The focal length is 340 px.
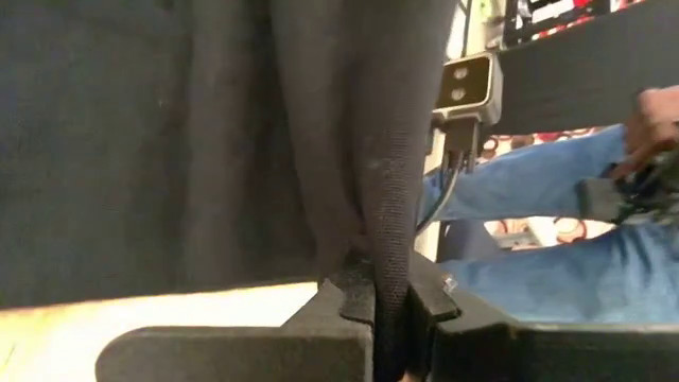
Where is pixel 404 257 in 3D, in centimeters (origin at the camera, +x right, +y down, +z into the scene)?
(1.5, 1.5, 8.3)

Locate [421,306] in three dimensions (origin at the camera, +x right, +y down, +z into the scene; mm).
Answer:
(14, 20, 63)

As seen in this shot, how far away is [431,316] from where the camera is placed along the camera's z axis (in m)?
0.06

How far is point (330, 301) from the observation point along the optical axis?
6.4 centimetres

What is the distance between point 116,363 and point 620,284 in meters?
0.76

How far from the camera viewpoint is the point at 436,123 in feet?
0.86

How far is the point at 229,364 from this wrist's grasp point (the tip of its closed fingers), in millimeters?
77

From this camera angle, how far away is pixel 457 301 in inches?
2.48

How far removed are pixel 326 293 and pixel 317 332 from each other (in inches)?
1.31

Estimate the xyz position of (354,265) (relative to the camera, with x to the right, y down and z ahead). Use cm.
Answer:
(0.3, 1.7, 8.0)

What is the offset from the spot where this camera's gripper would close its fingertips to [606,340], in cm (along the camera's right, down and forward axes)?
(1.7, -0.4, -7.5)

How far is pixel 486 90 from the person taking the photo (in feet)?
0.79

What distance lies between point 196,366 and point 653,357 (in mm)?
48

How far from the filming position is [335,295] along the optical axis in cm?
6.6

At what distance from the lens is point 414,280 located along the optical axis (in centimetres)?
7.3

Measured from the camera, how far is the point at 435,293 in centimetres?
6.6

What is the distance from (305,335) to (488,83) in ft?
0.82

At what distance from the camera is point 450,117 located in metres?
0.26
